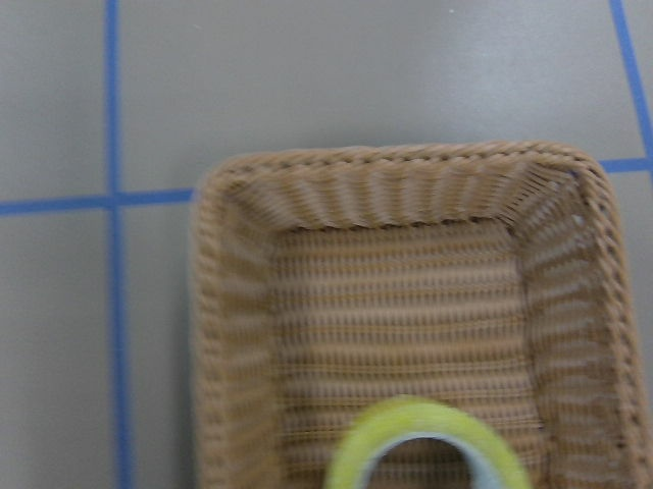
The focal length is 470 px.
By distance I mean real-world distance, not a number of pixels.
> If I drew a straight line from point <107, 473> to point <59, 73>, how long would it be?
Point <107, 473> and point <59, 73> sit about 11.4 inches from each other.
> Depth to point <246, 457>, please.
Point <246, 457> lies at roughly 11.1 inches from the camera.
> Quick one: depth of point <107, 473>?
The camera is separated from point <107, 473> by 12.5 inches.
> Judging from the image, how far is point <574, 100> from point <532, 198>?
Straight-line distance, point <574, 100> to point <532, 198>: 3.9 inches.
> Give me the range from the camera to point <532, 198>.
The camera is separated from point <532, 198> by 12.4 inches.
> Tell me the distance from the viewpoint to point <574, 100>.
The camera is separated from point <574, 100> by 13.9 inches.
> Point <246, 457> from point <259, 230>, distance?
The estimated distance from point <259, 230> to point <246, 457> is 5.7 inches.
